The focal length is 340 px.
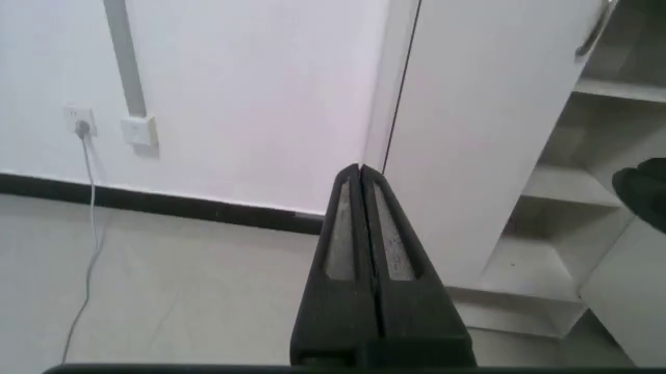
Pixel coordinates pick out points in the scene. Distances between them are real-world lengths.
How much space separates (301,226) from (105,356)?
0.46m

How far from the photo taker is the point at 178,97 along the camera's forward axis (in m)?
0.71

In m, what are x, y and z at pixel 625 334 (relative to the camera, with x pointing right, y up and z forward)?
(0.486, -0.234, 0.550)

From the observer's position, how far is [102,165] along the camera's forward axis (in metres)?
0.80

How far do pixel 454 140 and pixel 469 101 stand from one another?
0.06 m

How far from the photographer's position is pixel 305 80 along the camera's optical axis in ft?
2.23

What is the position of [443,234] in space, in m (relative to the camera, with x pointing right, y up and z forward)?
(0.191, -0.071, 0.572)

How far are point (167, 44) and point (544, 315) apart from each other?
38.58 inches

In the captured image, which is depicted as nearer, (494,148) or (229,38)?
(494,148)

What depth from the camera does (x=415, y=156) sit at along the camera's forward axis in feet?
1.61

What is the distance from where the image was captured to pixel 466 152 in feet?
1.60

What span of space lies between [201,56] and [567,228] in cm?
82.9

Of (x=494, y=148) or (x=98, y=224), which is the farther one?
(x=98, y=224)

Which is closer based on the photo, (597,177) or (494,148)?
(494,148)

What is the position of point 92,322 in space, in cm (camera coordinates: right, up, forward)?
(-45.3, -24.7, 63.5)

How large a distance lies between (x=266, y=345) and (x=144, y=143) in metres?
0.51

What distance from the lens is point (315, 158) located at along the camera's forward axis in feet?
2.50

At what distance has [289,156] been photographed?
76.2 cm

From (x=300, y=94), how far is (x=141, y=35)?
0.33 m

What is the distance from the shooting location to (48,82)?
2.330ft

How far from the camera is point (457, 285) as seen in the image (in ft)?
2.10
